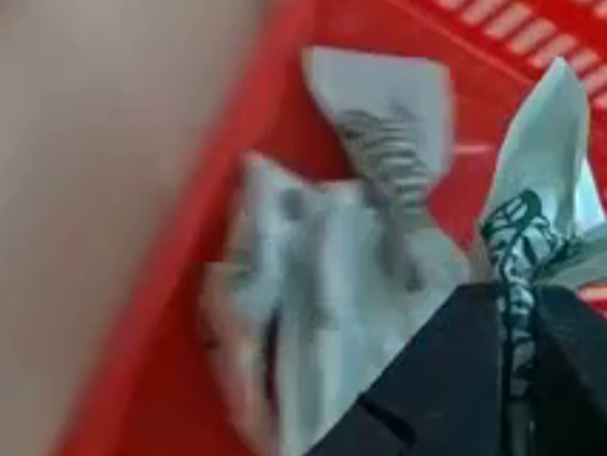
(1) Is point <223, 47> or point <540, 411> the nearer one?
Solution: Point <540, 411>.
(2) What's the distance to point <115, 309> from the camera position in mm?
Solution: Roughly 187 millimeters.
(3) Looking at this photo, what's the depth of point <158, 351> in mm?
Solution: Roughly 185 millimeters.
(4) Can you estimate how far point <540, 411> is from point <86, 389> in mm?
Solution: Roughly 106 millimeters.
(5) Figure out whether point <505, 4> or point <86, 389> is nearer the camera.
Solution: Point <86, 389>.
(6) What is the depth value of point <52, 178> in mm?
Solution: Roughly 187 millimeters.
